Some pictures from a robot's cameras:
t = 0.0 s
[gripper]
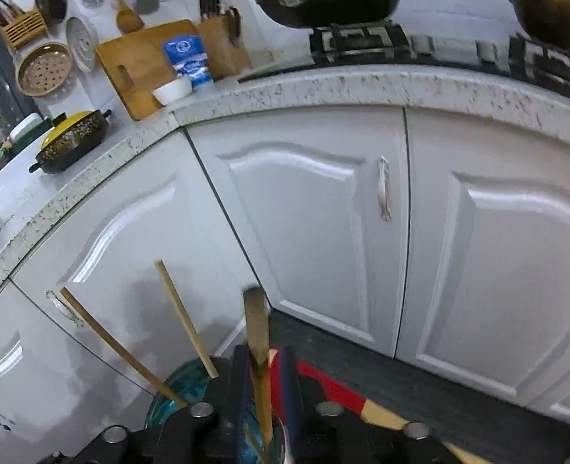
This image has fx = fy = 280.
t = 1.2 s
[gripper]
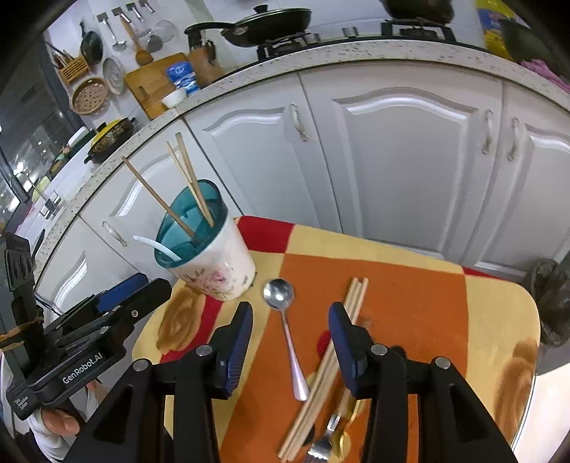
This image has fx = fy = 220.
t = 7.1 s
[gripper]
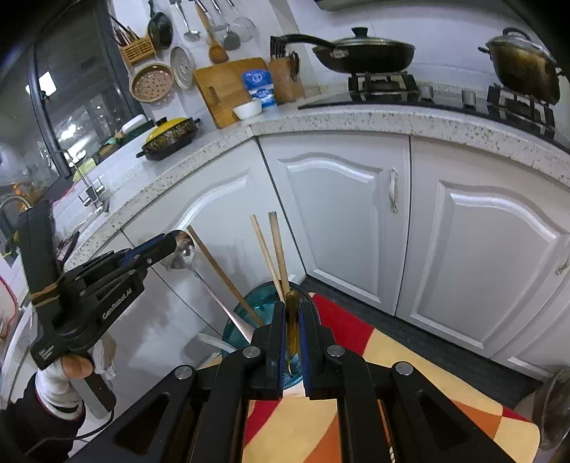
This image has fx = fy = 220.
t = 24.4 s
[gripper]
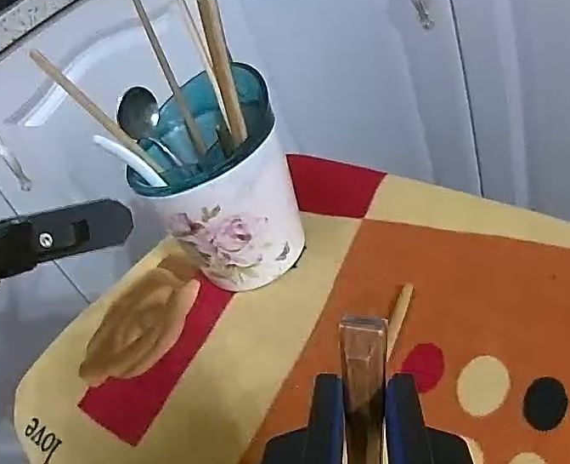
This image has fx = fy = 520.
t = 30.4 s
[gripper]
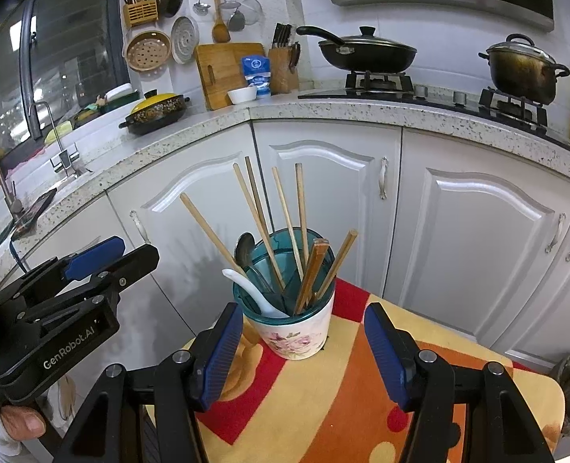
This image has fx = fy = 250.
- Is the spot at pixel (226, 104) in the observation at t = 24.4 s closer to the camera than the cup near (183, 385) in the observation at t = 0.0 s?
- No.
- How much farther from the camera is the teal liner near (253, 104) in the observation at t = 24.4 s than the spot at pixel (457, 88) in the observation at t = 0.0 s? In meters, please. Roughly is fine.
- 0.17 metres.
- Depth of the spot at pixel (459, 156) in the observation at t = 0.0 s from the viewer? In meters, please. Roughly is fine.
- Approximately 0.30 metres.
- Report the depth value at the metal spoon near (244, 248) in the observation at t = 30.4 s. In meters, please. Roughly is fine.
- Approximately 0.29 metres.
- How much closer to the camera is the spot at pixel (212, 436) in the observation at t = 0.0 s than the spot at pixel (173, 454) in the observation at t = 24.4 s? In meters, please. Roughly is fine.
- 0.26 metres.
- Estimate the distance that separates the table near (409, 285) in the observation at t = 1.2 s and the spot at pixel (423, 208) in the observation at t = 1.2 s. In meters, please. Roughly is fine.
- Approximately 0.39 metres.
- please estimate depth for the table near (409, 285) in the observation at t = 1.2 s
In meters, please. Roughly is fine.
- Approximately 0.24 metres.
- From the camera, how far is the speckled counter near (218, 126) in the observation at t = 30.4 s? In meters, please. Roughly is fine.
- Approximately 0.60 metres.
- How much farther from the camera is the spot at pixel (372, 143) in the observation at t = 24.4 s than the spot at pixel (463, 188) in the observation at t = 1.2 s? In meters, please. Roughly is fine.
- 0.47 metres.
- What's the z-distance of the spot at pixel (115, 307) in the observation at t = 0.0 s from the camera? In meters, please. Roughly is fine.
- Approximately 0.50 metres.
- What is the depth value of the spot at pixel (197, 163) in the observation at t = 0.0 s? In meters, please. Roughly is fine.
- Approximately 0.62 metres.
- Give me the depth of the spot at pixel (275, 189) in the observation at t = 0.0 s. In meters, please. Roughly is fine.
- Approximately 0.55 metres.
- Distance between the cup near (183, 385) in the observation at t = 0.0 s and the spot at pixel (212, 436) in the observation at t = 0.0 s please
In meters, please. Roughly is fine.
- Approximately 0.15 metres.
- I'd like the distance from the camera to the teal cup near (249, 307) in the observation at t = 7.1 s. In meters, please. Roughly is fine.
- Approximately 0.26 metres.
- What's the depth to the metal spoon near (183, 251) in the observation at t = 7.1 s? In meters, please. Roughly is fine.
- Approximately 0.21 metres.
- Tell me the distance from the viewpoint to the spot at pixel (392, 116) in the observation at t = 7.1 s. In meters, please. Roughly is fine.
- Approximately 0.29 metres.
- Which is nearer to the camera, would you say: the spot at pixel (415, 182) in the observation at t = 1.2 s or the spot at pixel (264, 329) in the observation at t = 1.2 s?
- The spot at pixel (264, 329) in the observation at t = 1.2 s.
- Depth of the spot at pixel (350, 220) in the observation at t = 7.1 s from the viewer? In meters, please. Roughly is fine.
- Approximately 0.59 metres.
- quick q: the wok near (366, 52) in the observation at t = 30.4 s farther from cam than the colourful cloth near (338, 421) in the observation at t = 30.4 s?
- Yes.
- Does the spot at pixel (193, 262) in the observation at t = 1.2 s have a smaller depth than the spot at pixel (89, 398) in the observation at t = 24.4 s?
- Yes.
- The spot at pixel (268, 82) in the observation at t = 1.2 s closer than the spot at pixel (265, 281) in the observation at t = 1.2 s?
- No.
